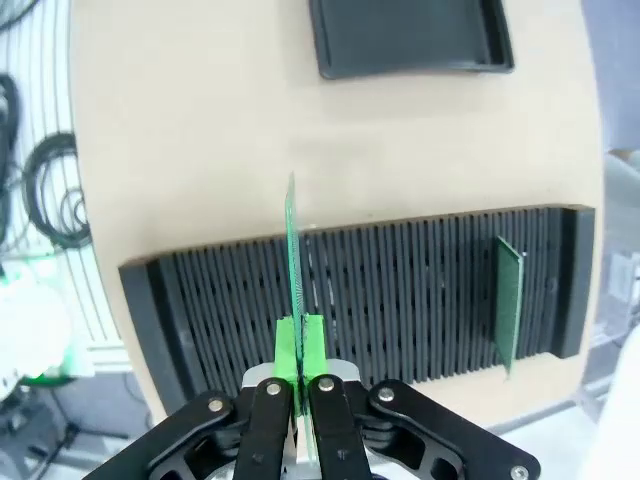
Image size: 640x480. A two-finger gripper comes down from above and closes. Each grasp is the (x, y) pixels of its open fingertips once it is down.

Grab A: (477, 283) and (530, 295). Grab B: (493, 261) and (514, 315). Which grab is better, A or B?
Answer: A

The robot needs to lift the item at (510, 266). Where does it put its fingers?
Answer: [[484, 300], [521, 317]]

